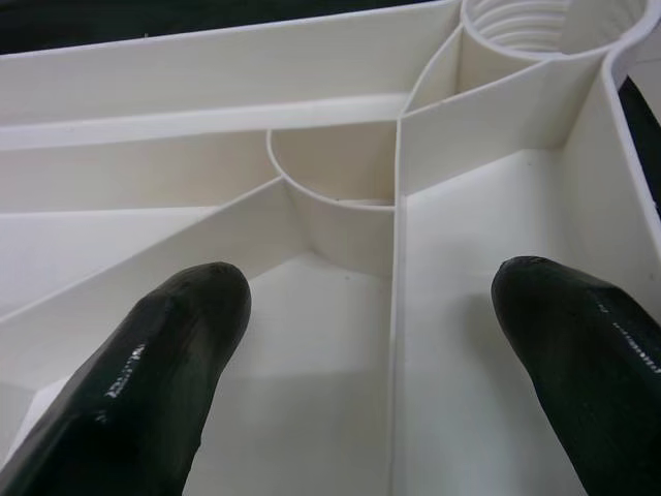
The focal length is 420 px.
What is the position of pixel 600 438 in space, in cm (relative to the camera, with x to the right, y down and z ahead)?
(4.0, 2.9, 6.4)

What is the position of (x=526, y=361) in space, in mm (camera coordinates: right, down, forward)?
(39, 24, 86)

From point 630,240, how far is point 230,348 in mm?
90

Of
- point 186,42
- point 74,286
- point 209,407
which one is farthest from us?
point 186,42

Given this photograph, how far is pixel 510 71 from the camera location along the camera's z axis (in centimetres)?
11.5

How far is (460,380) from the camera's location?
100 mm

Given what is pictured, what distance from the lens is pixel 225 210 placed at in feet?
0.371

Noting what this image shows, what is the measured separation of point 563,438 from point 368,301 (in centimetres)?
6.4

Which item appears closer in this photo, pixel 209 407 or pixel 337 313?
pixel 209 407

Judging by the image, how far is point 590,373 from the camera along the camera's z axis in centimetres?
6.6

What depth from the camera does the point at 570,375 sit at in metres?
0.071

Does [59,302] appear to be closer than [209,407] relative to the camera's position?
No

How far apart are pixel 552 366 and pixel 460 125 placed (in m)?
0.068

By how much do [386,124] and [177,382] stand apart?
8.8cm

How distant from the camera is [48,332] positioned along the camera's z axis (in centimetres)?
11.8

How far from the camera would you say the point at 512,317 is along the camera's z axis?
9.0 centimetres

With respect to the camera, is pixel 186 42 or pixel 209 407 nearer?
pixel 209 407

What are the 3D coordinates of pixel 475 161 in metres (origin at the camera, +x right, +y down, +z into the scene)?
(0.044, -0.026, 0.131)

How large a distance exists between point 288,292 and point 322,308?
0.49 inches

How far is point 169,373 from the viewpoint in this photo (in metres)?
0.062

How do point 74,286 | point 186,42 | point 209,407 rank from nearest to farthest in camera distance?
point 209,407
point 74,286
point 186,42

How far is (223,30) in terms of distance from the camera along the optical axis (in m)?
0.139
